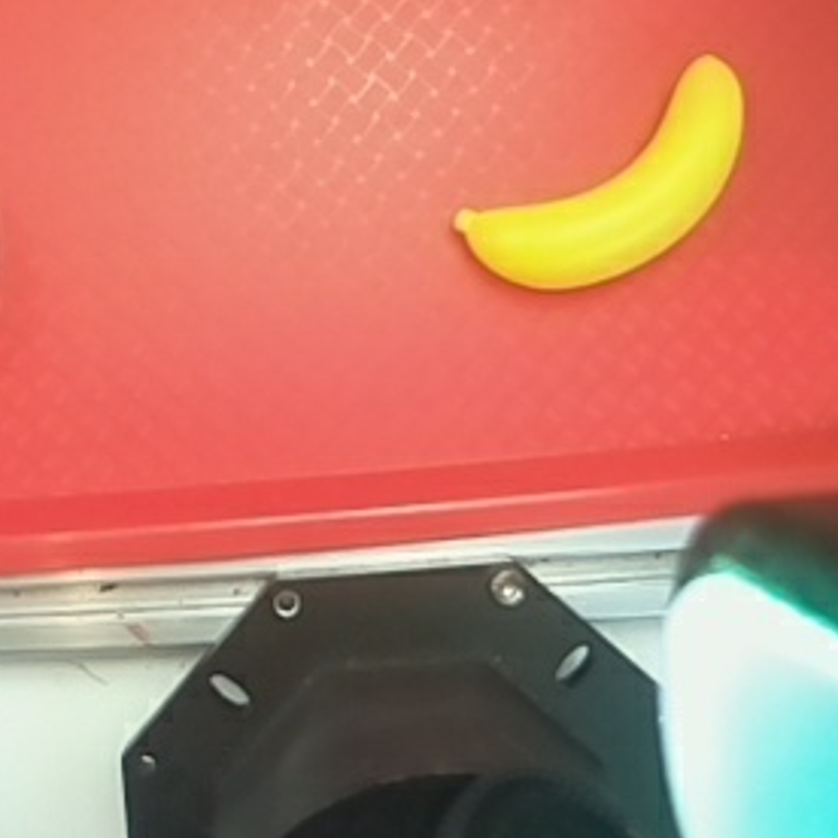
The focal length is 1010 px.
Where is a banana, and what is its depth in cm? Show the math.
Pixel: (620, 195)
Edges: (499, 274), (746, 114)
Apparent span = sqrt((746 - 499)^2 + (274 - 114)^2) = 294 px
True span ≈ 8.6 cm
Depth = focal length * true span / apparent span = 1010 * 8.6 / 294 = 29.5 cm
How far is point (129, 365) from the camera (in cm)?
29.2
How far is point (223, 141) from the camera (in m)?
0.297
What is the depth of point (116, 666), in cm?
29.3
